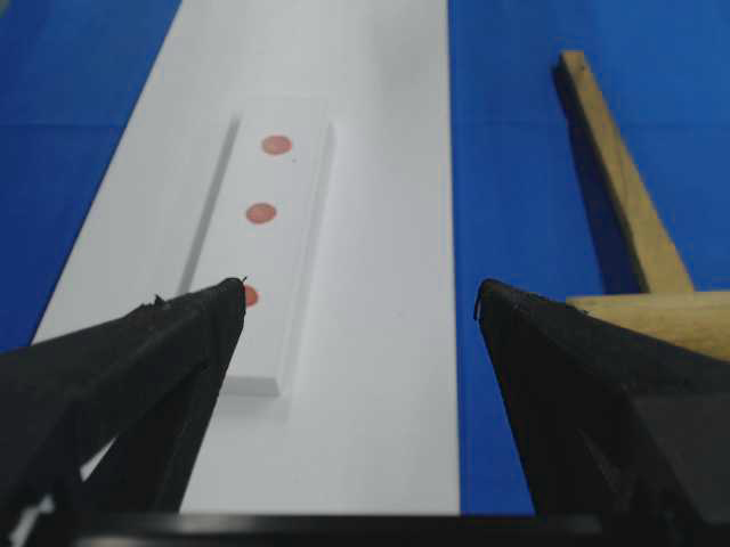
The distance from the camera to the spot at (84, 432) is 3.6 inches.
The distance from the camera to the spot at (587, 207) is 17.4 inches.
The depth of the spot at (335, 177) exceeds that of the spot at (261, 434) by 4.6 inches.
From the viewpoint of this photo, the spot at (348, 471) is 13.0 inches away.
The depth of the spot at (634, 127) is 19.3 inches.
